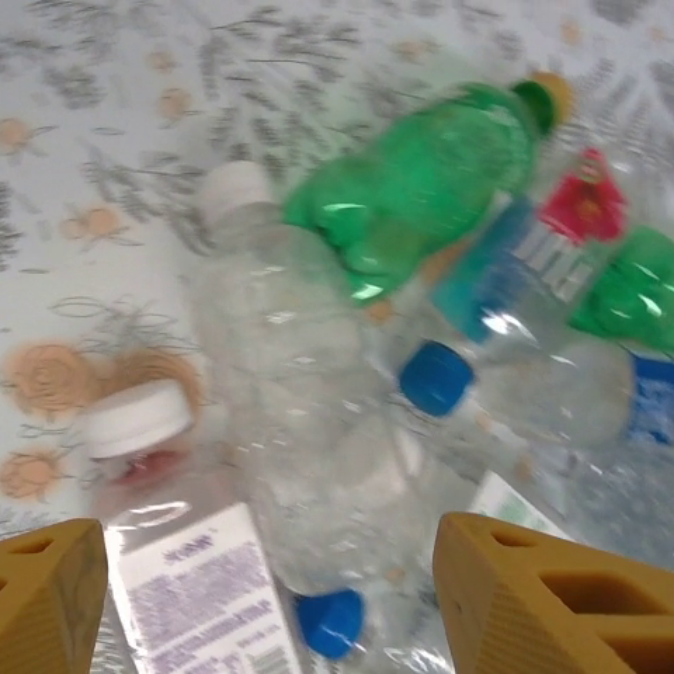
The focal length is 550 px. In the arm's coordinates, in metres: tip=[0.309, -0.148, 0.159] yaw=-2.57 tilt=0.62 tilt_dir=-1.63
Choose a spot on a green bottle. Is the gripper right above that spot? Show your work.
Green bottle: pixel (650, 298)
Spot straight below the gripper: (151, 451)
Offset right in the image: about 0.253 m
Offset up in the image: about 0.059 m
Image right, in the arm's axes = (cos(yaw), sin(yaw)) = (cos(-2.57), sin(-2.57)) = (-0.841, -0.541)
Image up, in the arm's axes = (-sin(yaw), cos(yaw)) = (0.541, -0.841)
Move = offset right * image right + offset up * image up = 0.253 * (-0.841, -0.541) + 0.059 * (0.541, -0.841) = (-0.181, -0.186) m
Target = tip + move = (0.309, -0.148) + (-0.181, -0.186) = (0.128, -0.334) m
Distance to move = sqrt((-0.181)^2 + (-0.186)^2) = 0.260 m
Lined up (within 0.02 m)? 0.260 >= 0.02, so no
